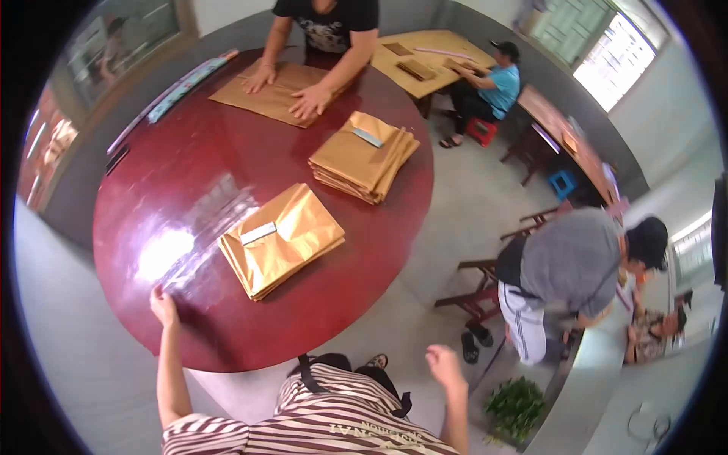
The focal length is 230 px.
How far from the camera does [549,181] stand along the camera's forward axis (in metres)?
1.899

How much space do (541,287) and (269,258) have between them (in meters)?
0.896

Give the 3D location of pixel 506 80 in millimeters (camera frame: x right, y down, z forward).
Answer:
(1075, -1223, 1380)

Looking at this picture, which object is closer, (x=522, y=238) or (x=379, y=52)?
(x=522, y=238)

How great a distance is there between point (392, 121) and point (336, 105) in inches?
13.30

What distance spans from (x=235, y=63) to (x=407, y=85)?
3.463 ft

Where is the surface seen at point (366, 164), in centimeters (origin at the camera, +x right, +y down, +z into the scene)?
(-1.9, -17.2, 58.8)

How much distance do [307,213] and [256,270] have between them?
17.8 centimetres

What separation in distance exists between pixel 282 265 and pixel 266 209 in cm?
15.1

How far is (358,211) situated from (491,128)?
6.772 ft

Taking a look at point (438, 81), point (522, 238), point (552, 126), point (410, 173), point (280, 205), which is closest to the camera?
point (280, 205)

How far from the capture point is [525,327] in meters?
0.790

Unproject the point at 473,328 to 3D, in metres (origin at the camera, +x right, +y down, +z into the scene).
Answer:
(0.627, 0.617, 1.297)

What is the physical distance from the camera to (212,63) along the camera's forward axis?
689 mm

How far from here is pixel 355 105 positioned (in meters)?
0.905

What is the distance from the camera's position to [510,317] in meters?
0.847

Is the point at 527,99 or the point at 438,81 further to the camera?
the point at 527,99

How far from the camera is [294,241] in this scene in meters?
0.514

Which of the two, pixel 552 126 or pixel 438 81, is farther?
pixel 552 126

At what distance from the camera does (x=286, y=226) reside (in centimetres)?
52.2

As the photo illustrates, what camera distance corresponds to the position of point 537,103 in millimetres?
1633

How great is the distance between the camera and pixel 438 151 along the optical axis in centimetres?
170.4

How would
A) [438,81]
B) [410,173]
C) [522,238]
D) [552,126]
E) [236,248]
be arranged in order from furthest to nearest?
1. [552,126]
2. [438,81]
3. [522,238]
4. [410,173]
5. [236,248]
